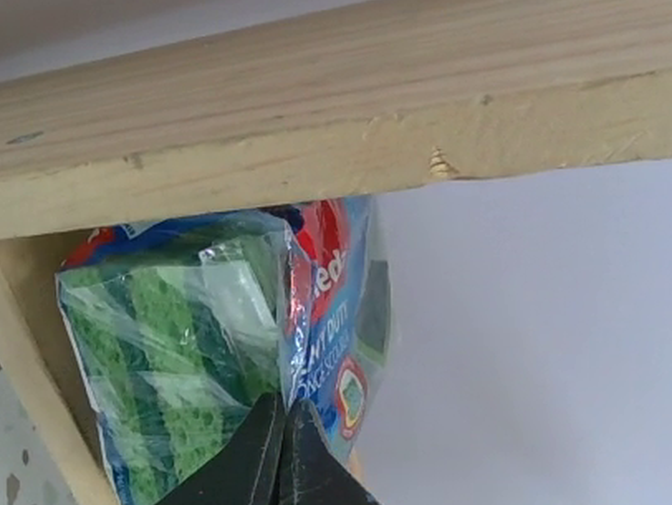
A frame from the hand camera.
Checking: how far is the green-blue sponge pack at (179, 360) from my camera right now?
13.6 centimeters
Find a shelf board. Give the pixel, then the depth in cm.
(328, 120), 11.6 centimeters
When you look at this picture and think about how far things are from the camera, which would you say is nearer, the spot at (10, 169) or the spot at (573, 474)?
the spot at (10, 169)
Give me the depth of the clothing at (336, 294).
I don't see the clothing anywhere in the frame.
